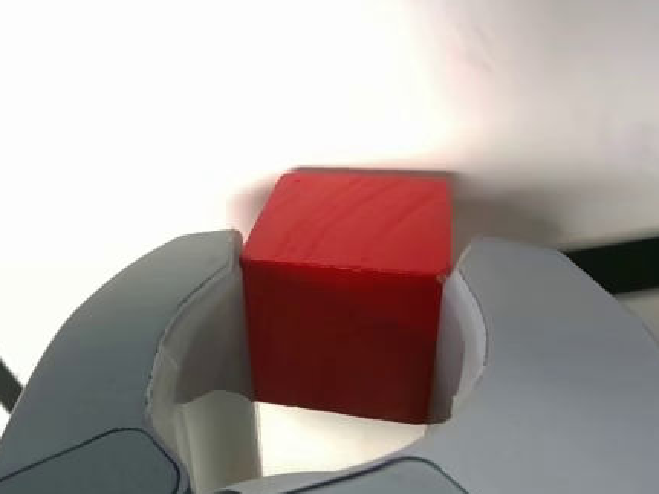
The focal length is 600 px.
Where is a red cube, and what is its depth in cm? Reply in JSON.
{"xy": [347, 250], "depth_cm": 11.7}
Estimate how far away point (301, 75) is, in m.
0.138
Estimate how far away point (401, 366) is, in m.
0.119
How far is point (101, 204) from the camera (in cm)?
17.6
